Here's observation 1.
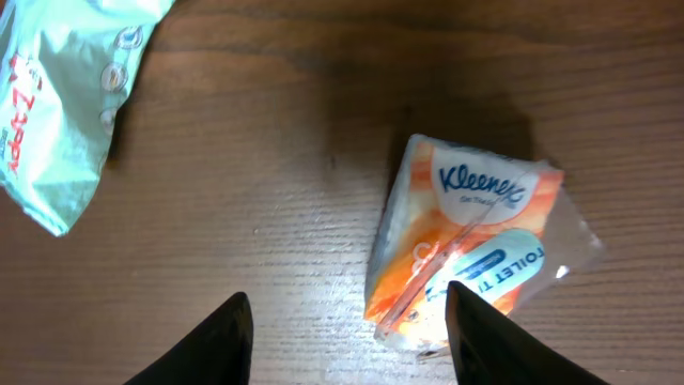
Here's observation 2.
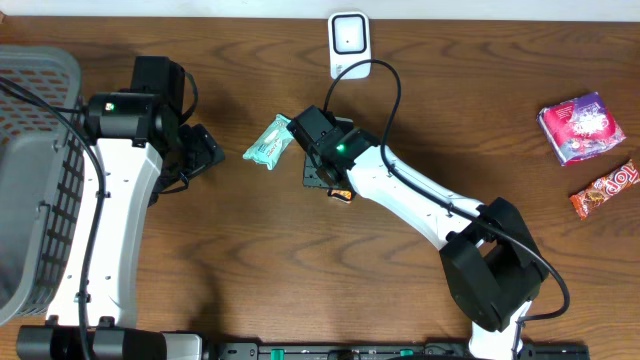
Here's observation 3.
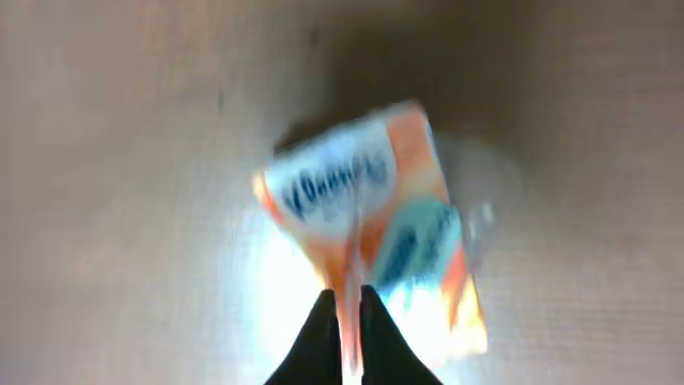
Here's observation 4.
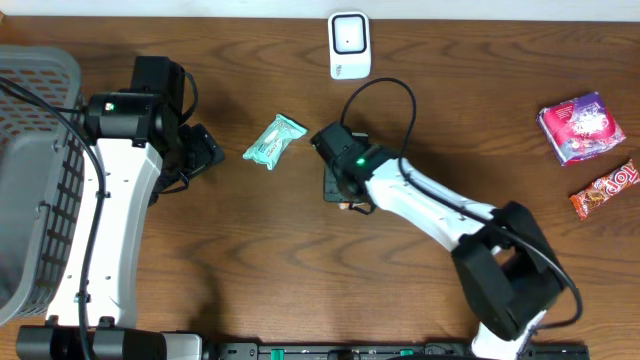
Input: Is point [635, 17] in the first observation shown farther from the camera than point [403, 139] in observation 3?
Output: yep
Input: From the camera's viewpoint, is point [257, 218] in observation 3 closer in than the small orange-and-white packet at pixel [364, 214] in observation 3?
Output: nope
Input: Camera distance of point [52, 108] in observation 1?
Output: 11.8 cm
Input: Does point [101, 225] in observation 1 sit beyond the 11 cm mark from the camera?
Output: yep
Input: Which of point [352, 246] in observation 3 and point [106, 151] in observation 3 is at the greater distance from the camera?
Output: point [106, 151] in observation 3
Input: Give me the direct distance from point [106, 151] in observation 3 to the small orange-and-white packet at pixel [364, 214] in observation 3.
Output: 10.3 cm
